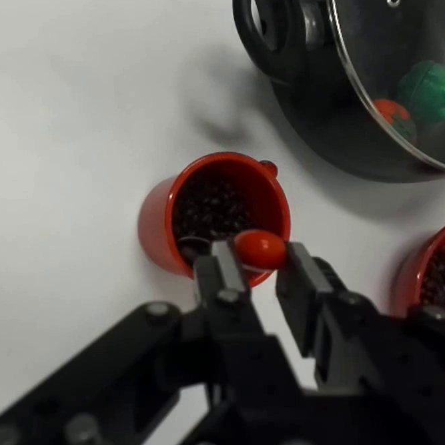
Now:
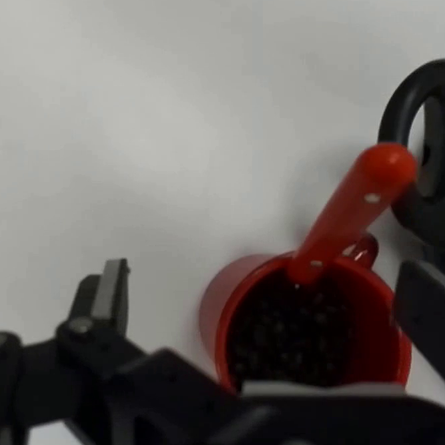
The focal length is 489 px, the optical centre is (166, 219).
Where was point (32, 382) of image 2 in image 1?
on the gripper
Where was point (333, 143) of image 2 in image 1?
[196, 49]
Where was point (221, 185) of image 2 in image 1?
[129, 102]
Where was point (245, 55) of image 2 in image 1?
out of view
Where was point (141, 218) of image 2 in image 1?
[79, 145]
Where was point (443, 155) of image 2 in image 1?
[274, 23]
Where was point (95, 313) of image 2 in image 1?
on the gripper
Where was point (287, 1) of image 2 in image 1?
out of view
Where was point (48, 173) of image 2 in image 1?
out of view
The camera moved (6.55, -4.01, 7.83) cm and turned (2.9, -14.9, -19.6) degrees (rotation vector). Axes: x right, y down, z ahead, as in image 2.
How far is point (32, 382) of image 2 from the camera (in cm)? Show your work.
In image 1: it moves with the camera, so can't triangulate
Estimated depth ≈ 10.7 cm
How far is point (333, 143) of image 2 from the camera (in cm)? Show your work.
In image 1: (196, 49)
Lens distortion: small
Without the rotation = (196, 49) rotated by (-2.9, 14.9, 19.6) degrees = (380, 109)
Shift in x = 380 − 333 = 47 px
Pixels from centre = 380 − 166 = 214 px
Depth = (focal length × move right − pixels from centre × move ahead) ÷ shift = (489 × 6.55 − 214 × 7.83) ÷ 47 = (3202.95 − 1675.62) ÷ 47 = 1527.33 ÷ 47 = 32.5 cm
